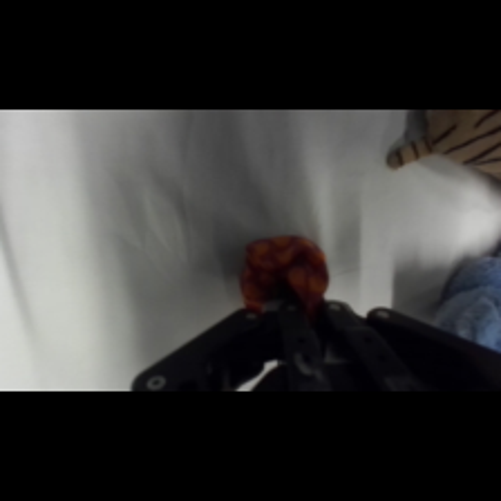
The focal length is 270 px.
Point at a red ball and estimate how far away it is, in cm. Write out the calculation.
Location: (285, 271)
Opposite edges: (243, 272), (328, 276)
Span in the image = √((328 − 243)² + (276 − 272)²) = 85 px
Actual span ≈ 4.4 cm
Distance from the camera = focal length × actual span / span in the image = 270 × 4.4 / 85 = 14.0 cm
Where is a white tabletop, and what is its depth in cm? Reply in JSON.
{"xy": [124, 224], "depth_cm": 15.2}
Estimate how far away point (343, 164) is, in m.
0.17
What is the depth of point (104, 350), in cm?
16.3
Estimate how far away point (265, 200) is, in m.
0.16
